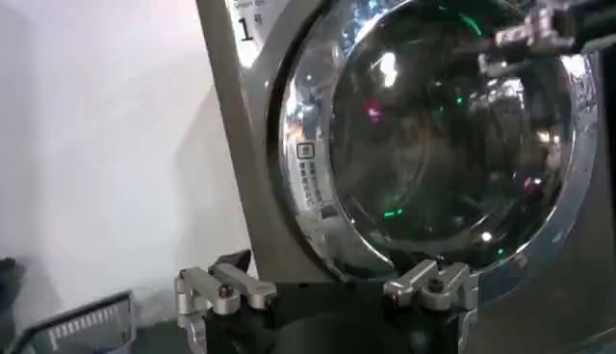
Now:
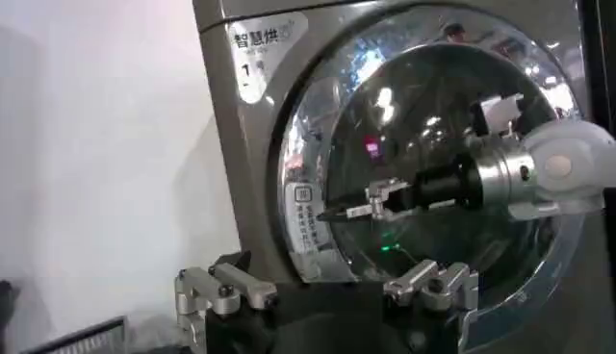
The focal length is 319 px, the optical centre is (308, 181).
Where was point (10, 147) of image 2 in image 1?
[5, 124]
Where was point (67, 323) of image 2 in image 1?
[74, 298]
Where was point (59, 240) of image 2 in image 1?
[61, 217]
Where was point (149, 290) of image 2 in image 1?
[153, 266]
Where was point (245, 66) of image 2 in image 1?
[242, 20]
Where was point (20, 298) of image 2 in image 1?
[26, 275]
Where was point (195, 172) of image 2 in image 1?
[195, 147]
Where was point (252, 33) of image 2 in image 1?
out of view
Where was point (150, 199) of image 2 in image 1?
[150, 175]
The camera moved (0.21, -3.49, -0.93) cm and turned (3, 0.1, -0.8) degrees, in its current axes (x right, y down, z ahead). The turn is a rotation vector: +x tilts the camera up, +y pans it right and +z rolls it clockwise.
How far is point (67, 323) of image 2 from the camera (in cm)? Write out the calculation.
Match in image 1: (74, 298)
Lens distortion: small
Without the rotation = (74, 298) rotated by (-3, -0.1, 0.8) degrees = (67, 314)
Shift in y = 314 - 323 = -9 px, too small to triangulate
Depth by eye ~ 109.1 cm
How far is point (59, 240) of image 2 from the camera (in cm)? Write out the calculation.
Match in image 1: (61, 217)
Lens distortion: small
Without the rotation = (61, 217) rotated by (-3, -0.1, 0.8) degrees = (58, 231)
Shift in y = 231 - 240 = -9 px, too small to triangulate
Depth by eye ~ 107.5 cm
